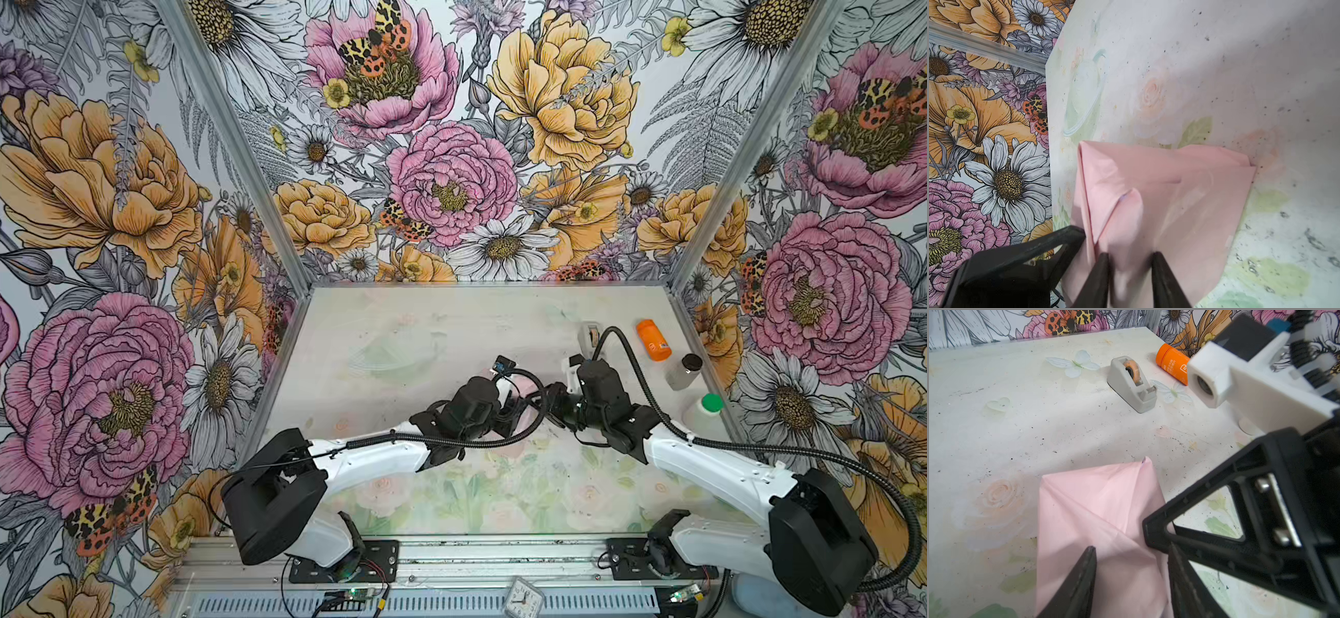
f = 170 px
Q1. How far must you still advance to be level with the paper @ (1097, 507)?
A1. 2.5 cm

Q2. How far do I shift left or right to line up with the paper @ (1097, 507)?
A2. 2.3 cm to the left

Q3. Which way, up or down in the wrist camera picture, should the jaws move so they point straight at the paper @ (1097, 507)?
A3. up

